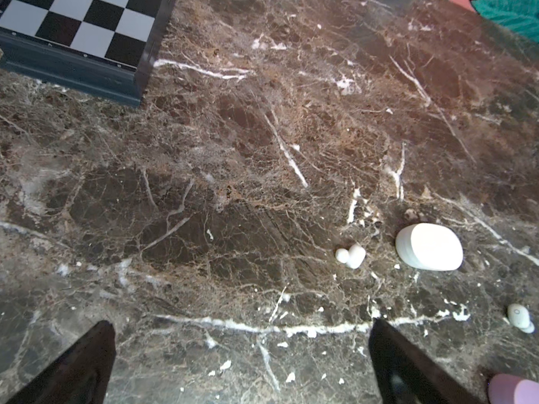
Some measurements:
Input: Vertically, in the gripper's view, how far is the checkered board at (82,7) from the jaws' center line in inches?
Output: 4.6 inches up
Input: Sideways adjustment for the checkered board in inches?
Output: 5.3 inches left
Input: Please report the distance between the lens and the checkered board. Use inches.
Output: ~9.0 inches
